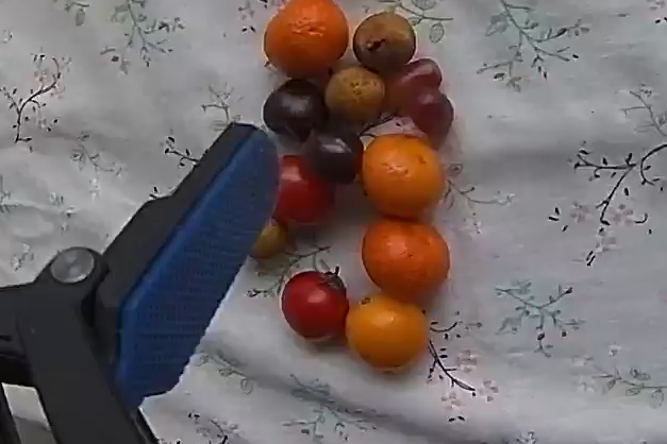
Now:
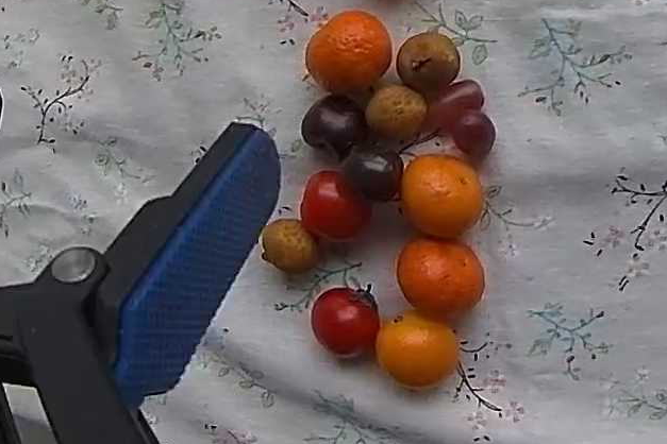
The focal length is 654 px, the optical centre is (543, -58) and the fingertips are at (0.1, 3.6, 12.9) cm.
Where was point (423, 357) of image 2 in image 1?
[393, 338]
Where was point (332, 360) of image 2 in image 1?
[305, 344]
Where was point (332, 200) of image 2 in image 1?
[295, 183]
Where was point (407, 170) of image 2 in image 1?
[367, 151]
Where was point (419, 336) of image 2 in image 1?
[388, 317]
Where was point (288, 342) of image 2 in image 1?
[262, 327]
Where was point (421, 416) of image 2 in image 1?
[396, 398]
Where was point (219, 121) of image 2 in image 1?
[186, 111]
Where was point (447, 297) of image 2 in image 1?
[412, 277]
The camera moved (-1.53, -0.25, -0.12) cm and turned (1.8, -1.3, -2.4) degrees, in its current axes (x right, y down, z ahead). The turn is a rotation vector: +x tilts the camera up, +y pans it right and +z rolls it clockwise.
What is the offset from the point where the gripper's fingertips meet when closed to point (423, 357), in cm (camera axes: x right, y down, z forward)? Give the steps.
Match in image 1: (393, 338)
Lens distortion: too large to triangulate
Estimated depth ~ 22.9 cm
Right of the camera ~ -5.0 cm
Down from the camera ~ 17.3 cm
Offset = (right, down, depth) - fingertips = (-5.0, 17.3, 22.9) - (0.1, 3.6, 12.9) = (-5.1, 13.7, 10.0) cm
Between the fingers? no
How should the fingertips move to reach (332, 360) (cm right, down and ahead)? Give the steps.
Match in image 1: (305, 344)
Lens distortion: too large to triangulate
Estimated depth ~ 24.5 cm
Right of the camera ~ -9.7 cm
Down from the camera ~ 19.3 cm
Offset = (right, down, depth) - fingertips = (-9.7, 19.3, 24.5) - (0.1, 3.6, 12.9) = (-9.8, 15.7, 11.6) cm
Between the fingers? no
